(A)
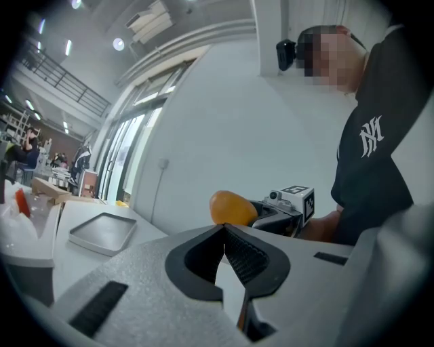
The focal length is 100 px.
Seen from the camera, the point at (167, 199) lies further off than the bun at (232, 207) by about 25 inches.
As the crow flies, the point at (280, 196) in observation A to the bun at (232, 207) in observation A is 5 inches.
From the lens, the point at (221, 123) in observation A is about 32 inches away.
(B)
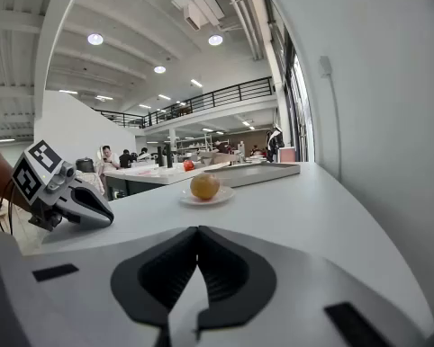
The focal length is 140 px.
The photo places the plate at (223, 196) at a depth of 13 inches.
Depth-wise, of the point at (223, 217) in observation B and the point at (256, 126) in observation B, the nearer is the point at (223, 217) in observation B.
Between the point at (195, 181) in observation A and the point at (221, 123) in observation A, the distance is 21 inches.
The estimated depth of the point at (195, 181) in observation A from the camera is 30 inches.
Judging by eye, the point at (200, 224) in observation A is 26 inches from the camera.
